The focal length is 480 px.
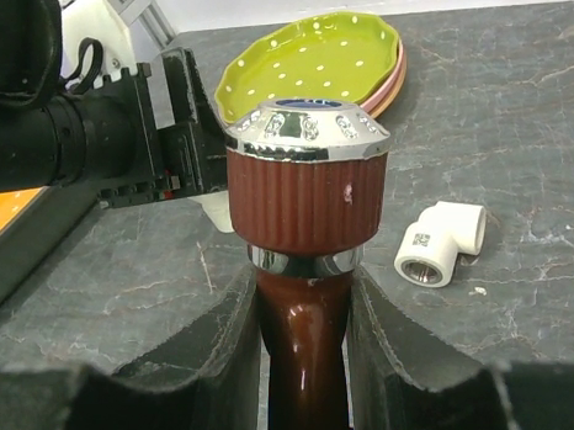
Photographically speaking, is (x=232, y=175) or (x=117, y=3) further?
(x=117, y=3)

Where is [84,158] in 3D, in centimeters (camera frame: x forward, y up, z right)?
(29.7, 3.4, -12.2)

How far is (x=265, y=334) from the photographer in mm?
118

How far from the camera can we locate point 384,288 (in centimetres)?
33.8

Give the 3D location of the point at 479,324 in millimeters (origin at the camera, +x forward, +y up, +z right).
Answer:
(294, -68, 120)

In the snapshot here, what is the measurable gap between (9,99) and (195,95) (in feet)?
0.36

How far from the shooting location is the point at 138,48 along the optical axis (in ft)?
2.79

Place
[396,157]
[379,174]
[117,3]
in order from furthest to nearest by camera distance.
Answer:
[396,157] → [117,3] → [379,174]

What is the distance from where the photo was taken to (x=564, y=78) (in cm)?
40.0

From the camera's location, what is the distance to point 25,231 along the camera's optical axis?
49.4cm

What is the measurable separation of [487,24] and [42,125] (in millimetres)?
440

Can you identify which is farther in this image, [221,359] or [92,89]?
[92,89]

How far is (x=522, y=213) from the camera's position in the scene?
33.1 cm

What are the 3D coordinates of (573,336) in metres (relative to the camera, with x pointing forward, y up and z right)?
(0.267, -0.070, 0.165)

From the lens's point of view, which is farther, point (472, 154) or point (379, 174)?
point (472, 154)

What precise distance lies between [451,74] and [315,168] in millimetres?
417

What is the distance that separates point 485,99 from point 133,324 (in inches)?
14.39

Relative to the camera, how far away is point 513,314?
289 mm

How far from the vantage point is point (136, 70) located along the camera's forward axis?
1.050 feet

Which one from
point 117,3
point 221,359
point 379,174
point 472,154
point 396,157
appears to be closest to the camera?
point 221,359

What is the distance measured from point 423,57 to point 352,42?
0.08m

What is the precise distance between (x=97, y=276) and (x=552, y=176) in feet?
1.34

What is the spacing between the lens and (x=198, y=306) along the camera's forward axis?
1.304ft
